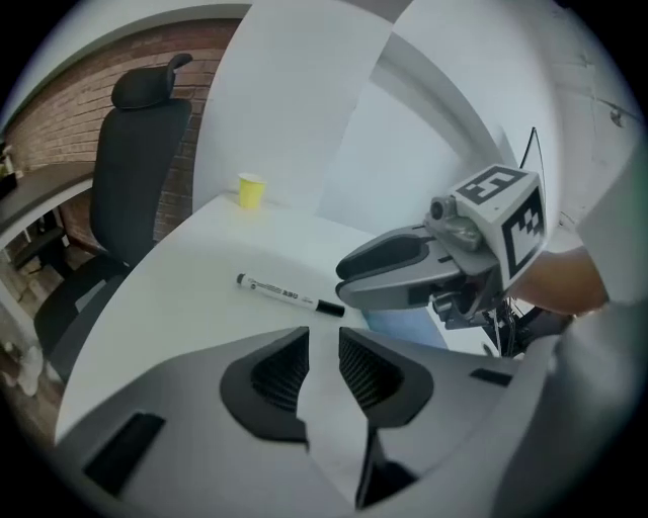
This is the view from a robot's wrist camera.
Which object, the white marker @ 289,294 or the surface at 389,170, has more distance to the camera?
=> The surface at 389,170 is more distant.
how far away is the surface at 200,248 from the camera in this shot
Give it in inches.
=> The camera is 7.9 in from the surface at 200,248.
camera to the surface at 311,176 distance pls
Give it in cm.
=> Around 42.2 cm.
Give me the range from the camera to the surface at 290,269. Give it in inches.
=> It's roughly 9.7 in from the lens.
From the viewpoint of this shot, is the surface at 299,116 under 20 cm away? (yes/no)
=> no
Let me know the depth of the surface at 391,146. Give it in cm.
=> Looks like 54.0 cm.
